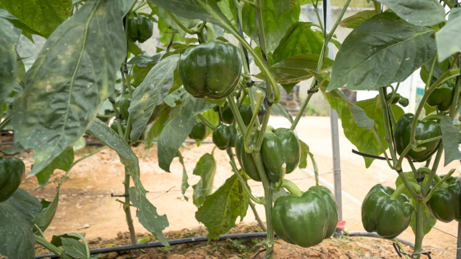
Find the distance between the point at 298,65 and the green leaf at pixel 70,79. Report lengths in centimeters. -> 29.7 centimeters or so.
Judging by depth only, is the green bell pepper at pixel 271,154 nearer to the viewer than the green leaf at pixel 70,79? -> No.
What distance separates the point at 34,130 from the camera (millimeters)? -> That's 372 millimeters.
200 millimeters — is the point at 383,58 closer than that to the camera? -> No.
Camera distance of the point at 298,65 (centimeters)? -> That's 59.6 centimeters.
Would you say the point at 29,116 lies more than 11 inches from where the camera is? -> Yes.
